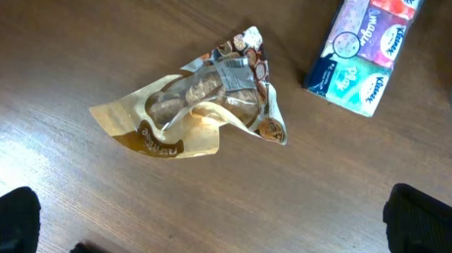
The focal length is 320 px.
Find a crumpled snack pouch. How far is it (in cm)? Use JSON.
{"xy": [197, 106], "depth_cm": 35.3}
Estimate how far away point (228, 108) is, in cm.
34.4
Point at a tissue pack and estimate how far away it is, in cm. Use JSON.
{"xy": [383, 9], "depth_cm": 31.9}
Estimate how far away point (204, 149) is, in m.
0.35
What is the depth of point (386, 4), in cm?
31.8
